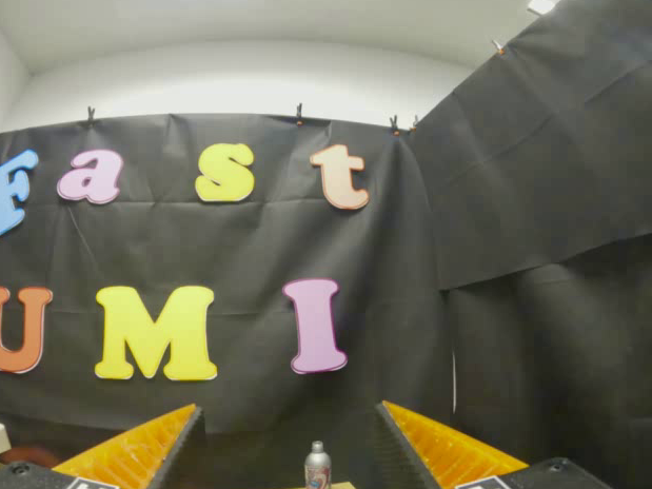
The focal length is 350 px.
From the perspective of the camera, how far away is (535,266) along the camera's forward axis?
28.34 inches

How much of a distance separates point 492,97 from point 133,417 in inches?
56.58

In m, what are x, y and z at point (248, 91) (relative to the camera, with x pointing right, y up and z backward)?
(-0.350, 0.861, -1.488)

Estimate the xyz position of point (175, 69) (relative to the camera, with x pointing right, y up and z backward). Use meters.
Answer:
(-0.806, 1.175, -1.576)

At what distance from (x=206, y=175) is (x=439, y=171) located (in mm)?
765

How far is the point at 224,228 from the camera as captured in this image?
994 mm

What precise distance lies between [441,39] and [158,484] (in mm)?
2721

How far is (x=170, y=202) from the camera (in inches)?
37.82

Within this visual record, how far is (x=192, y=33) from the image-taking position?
166.9 cm

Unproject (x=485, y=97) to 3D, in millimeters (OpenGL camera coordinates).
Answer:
(484, 502, -848)

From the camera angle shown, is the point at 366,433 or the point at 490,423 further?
the point at 366,433

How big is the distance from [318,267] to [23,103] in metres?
2.17

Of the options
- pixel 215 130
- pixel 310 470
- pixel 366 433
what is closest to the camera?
pixel 310 470

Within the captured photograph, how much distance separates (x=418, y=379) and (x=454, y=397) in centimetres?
15.3

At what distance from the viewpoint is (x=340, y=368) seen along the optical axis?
0.94 meters

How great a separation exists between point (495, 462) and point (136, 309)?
963mm

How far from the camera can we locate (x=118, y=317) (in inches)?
31.72

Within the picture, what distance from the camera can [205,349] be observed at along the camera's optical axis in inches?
33.69

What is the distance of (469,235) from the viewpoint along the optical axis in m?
0.96

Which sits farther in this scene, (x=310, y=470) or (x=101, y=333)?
(x=101, y=333)

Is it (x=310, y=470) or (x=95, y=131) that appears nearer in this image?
(x=310, y=470)

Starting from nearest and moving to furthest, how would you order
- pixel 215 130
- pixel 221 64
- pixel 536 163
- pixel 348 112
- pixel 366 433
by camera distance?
pixel 536 163, pixel 366 433, pixel 215 130, pixel 348 112, pixel 221 64

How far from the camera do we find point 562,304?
2.066ft
